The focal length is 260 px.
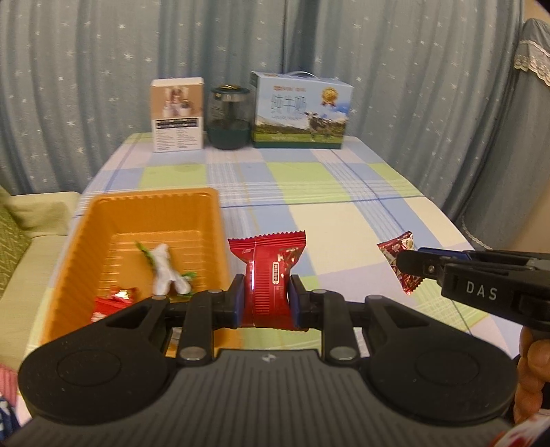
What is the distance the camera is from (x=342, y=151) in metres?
0.74

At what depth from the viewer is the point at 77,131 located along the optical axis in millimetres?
705

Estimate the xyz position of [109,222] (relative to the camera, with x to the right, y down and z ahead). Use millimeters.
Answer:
(-260, 8, 361)

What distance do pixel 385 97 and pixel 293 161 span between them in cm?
56.7

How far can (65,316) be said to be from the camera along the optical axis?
20.3cm

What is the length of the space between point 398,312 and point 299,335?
23.1 cm

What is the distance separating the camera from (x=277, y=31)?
2.050 ft

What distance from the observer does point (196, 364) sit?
56mm

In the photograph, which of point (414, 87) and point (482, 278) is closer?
point (482, 278)

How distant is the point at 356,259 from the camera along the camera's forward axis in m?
0.40

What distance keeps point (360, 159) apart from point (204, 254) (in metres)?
0.55

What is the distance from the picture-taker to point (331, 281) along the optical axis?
35.6 centimetres

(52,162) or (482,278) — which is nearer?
(482,278)

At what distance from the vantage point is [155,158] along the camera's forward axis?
59.6cm

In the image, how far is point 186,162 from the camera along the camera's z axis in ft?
1.95

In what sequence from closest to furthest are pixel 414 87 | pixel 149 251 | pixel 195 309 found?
pixel 195 309 → pixel 149 251 → pixel 414 87

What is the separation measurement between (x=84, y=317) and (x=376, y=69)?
1.09 meters

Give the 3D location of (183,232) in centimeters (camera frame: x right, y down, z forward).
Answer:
(-13.9, 2.4, 40.3)

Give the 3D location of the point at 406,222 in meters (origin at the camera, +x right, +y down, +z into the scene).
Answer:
(0.293, 0.010, 0.492)

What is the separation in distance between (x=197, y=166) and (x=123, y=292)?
37.3 centimetres

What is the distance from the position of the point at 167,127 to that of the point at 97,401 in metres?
0.66

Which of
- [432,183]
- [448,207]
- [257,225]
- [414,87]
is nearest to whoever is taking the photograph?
[257,225]

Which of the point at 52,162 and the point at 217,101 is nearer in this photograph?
the point at 217,101
